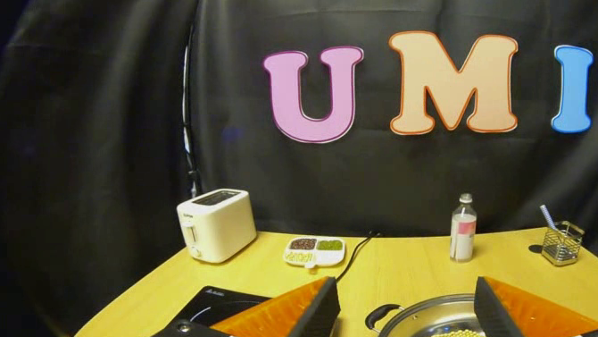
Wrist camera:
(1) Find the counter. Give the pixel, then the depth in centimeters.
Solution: 407,267, 60 cm
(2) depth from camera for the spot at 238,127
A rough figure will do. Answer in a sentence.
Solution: It's about 89 cm away.
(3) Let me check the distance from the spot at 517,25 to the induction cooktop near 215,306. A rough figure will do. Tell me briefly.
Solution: Best guess: 99 cm.
